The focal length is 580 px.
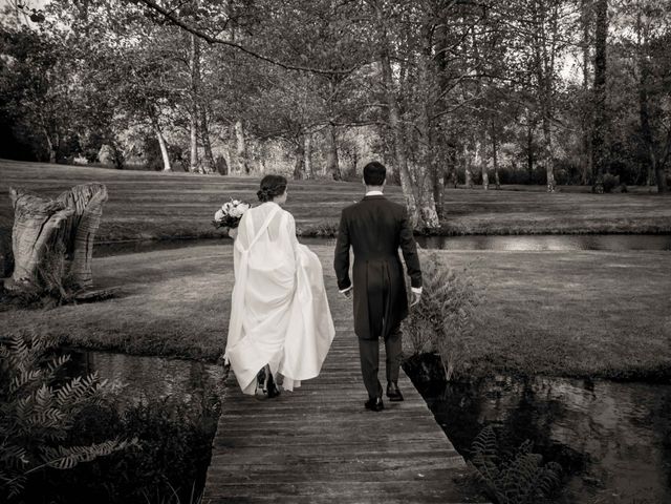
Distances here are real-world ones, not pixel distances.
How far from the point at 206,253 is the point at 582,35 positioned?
76.8 feet

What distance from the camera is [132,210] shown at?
3095 cm

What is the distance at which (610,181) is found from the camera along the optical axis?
152 ft

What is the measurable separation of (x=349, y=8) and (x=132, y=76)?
2970 cm

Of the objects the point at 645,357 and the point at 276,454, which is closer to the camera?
the point at 276,454

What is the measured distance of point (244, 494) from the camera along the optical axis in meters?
4.25

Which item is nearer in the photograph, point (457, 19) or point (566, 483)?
point (566, 483)

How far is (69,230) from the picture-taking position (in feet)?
42.3

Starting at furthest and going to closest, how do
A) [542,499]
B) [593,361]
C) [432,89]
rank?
[432,89]
[593,361]
[542,499]

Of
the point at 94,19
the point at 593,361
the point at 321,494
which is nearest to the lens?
the point at 321,494

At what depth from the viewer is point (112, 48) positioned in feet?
148

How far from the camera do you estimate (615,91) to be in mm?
39656

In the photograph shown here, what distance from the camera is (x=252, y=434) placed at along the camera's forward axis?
5375 millimetres

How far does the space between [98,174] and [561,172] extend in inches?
1642

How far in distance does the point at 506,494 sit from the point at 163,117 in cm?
5484

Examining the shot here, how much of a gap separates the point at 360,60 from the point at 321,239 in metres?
8.50

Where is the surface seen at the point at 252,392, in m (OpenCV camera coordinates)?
(-0.91, 1.52, 6.35)

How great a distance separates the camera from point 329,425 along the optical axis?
554cm

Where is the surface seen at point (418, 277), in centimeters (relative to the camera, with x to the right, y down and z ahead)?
(82, 25, 577)

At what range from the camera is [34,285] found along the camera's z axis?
12609mm

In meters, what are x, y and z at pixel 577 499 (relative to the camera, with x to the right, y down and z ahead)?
(2.45, 2.51, 5.92)

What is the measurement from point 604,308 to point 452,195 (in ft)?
95.7

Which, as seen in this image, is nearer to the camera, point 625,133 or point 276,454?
point 276,454
